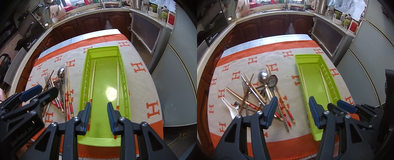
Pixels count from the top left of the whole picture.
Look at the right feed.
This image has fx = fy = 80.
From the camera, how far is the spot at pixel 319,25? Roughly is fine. 781 mm
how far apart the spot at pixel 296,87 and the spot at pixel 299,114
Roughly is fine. 91 mm
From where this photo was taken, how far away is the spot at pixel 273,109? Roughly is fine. 93 mm
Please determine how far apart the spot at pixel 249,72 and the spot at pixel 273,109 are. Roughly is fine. 255 mm
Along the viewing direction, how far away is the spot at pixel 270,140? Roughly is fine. 158 mm
